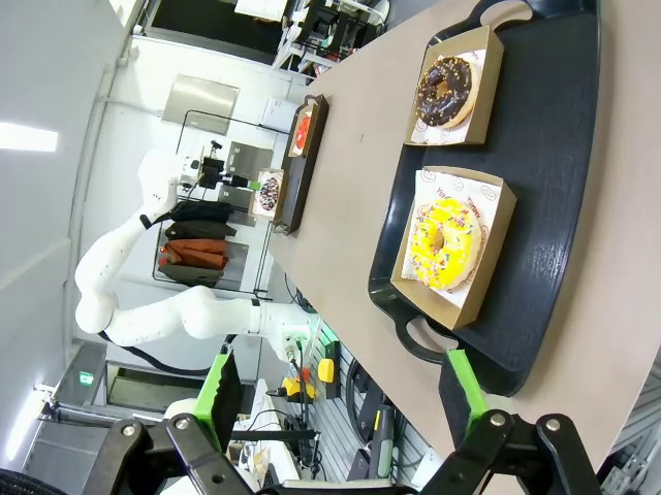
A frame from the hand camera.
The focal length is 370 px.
Operator: For this image, determine the depth of the yellow donut at column 443, row 242.
[1] 0.17 m
[2] 0.36 m
Robot: [2] 0.36 m
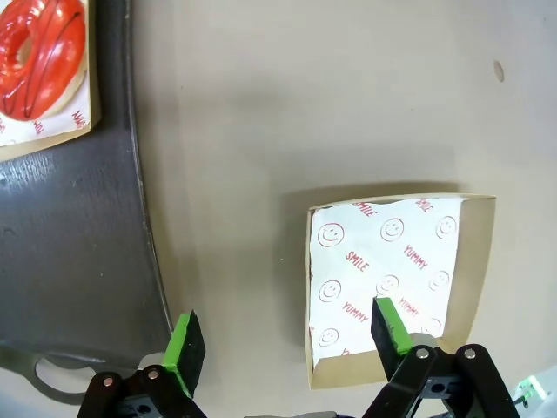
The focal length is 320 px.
Operator: For this image, determine the depth of the red donut at column 39, row 48.
[1] 0.13 m
[2] 0.24 m
[3] 0.07 m
Robot: [1] 0.13 m
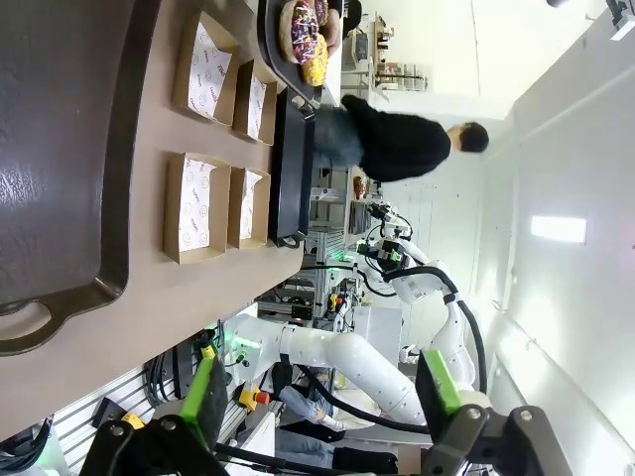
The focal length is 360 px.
Operator: For this image, determine the depth of the point at column 162, row 212.
[1] 0.84 m
[2] 0.43 m
Robot: [2] 0.43 m
